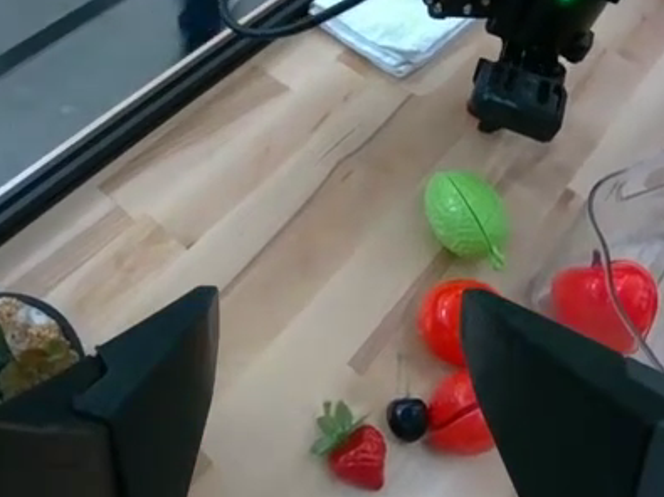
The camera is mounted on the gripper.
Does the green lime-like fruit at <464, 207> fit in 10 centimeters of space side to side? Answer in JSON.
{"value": true}
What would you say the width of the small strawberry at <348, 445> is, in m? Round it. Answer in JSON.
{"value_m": 0.04}
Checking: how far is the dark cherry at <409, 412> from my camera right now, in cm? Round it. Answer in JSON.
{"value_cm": 31}
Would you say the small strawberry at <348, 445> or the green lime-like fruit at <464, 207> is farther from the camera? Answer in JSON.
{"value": "green lime-like fruit"}
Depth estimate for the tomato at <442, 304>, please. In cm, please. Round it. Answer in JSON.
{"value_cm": 32}
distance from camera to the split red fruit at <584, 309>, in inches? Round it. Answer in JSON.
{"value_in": 13}
